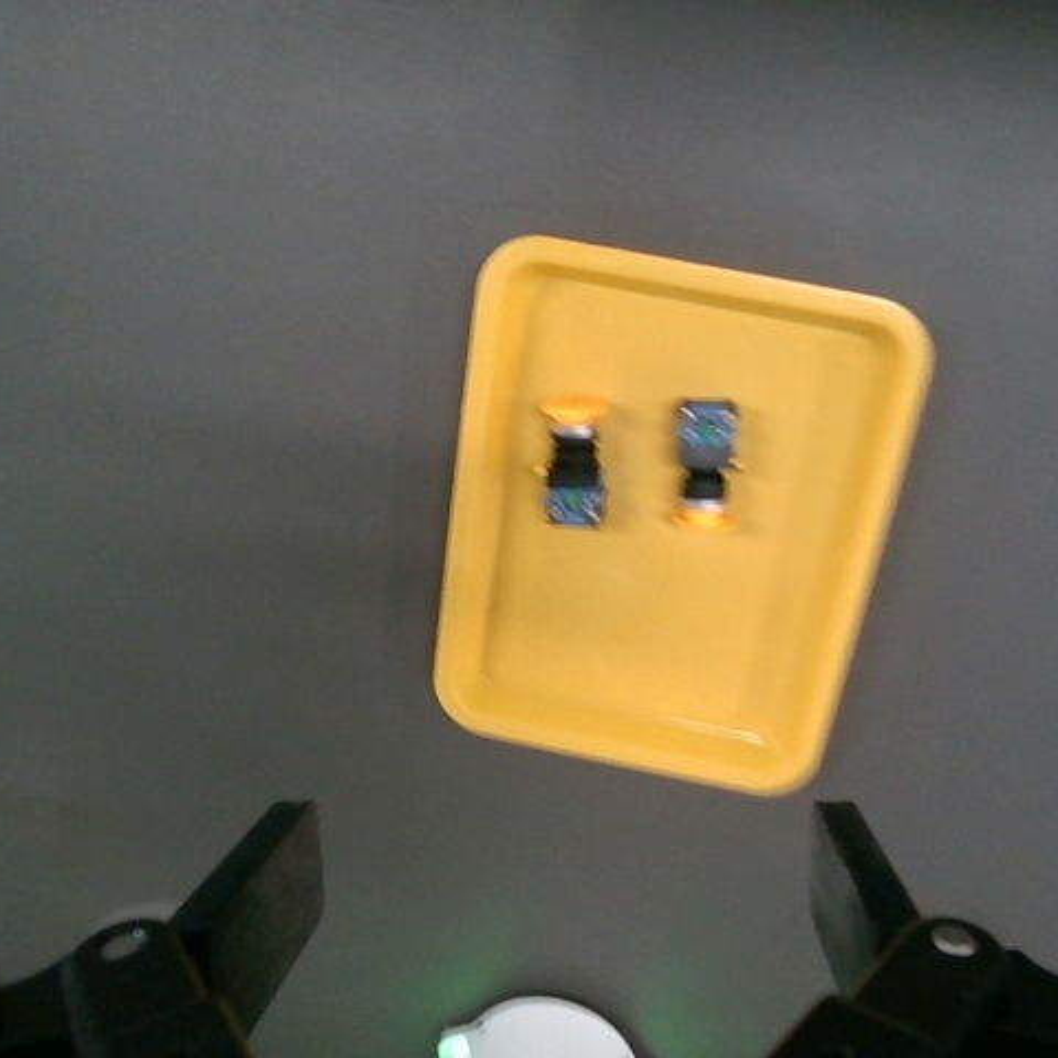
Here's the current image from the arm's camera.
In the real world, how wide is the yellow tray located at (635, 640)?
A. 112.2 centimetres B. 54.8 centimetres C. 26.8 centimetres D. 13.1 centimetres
C
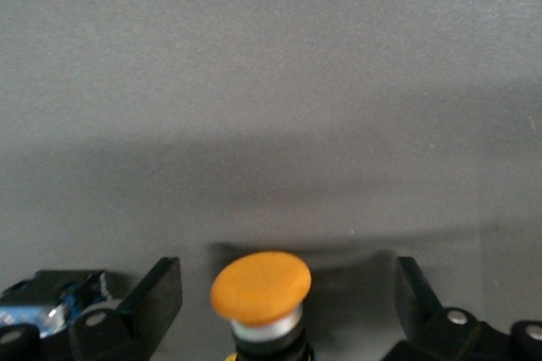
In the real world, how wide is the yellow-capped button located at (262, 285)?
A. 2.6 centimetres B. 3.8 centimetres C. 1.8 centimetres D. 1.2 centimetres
B
